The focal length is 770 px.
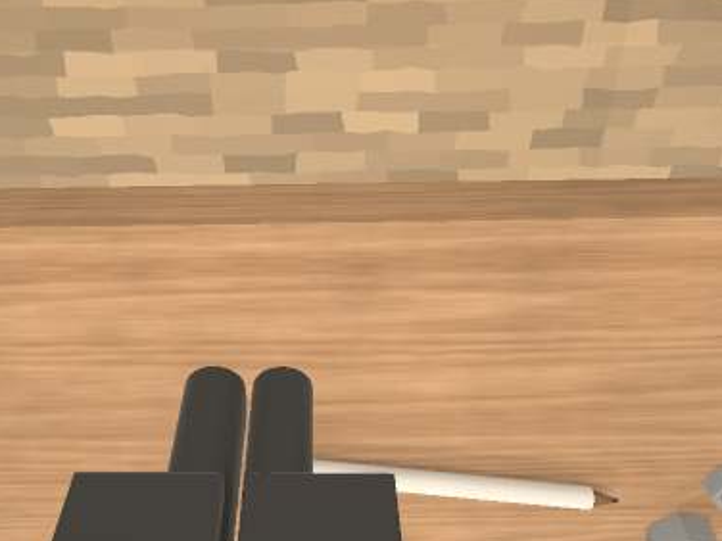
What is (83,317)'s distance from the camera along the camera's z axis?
10.34 inches

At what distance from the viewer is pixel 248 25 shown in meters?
0.852

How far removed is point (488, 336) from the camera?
10.94 inches

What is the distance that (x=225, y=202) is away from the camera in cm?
25.7

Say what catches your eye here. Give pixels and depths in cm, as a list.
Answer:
- pen (479, 486): 31.5 cm

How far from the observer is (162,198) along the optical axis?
0.258 m

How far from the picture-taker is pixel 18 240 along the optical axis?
24.3 cm
